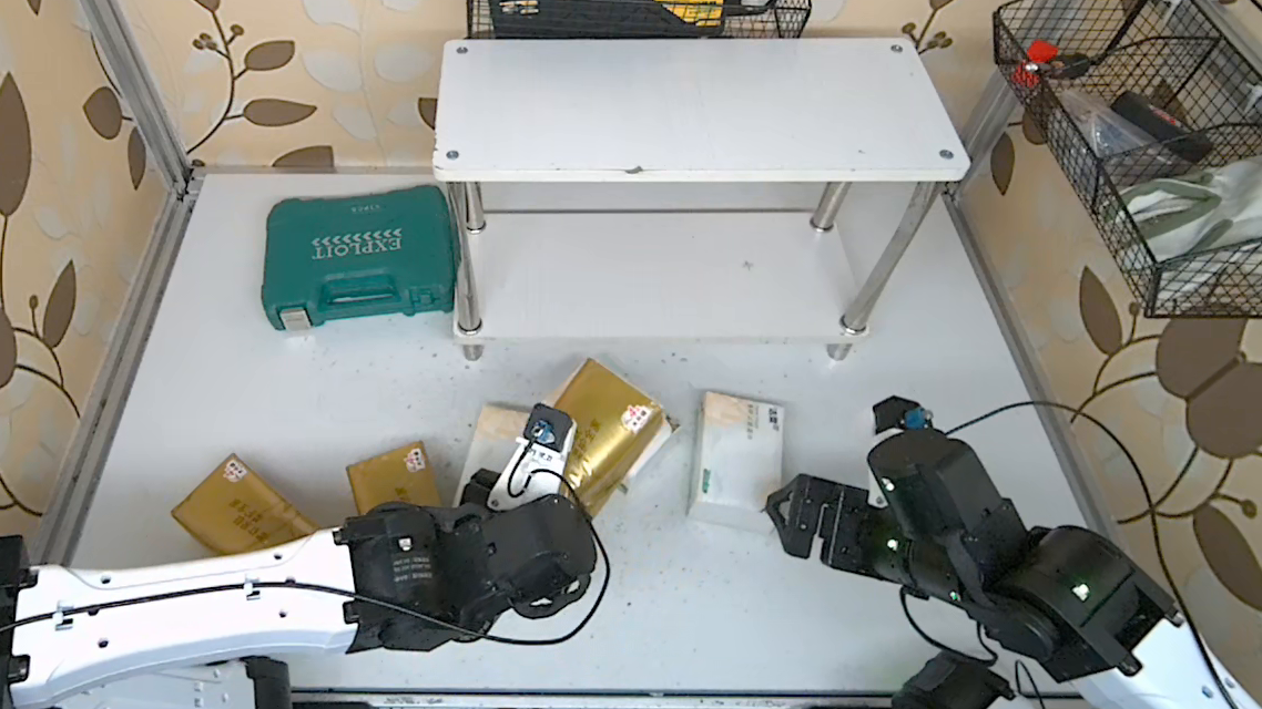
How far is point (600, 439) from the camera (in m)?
0.725
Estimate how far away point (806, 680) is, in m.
0.797
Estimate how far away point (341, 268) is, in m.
1.058
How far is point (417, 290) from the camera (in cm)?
103.4
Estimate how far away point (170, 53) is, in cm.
111.2
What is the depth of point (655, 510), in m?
0.908
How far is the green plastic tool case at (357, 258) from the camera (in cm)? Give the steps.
Physical span ≈ 18.0 cm
Opposite edges: (351, 194), (363, 321)
Span in pixels = √((363 - 351)² + (321 - 194)²) = 128 px
Focal length ≈ 820 px
Depth = focal length · physical span / span in pixels = 820 · 18.0 / 128 = 115.3 cm
